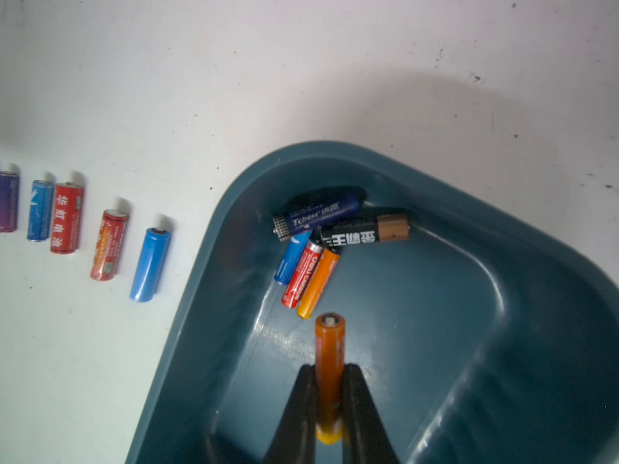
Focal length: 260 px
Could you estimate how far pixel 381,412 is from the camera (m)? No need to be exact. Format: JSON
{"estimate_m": 0.17}
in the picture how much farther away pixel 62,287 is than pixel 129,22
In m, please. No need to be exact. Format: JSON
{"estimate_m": 0.04}
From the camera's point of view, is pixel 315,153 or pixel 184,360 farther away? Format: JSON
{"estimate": "pixel 184,360"}
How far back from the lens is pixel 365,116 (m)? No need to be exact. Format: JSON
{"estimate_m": 0.15}
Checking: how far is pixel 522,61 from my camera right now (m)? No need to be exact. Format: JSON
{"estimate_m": 0.13}
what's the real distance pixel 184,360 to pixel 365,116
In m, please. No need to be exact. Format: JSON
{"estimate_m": 0.15}
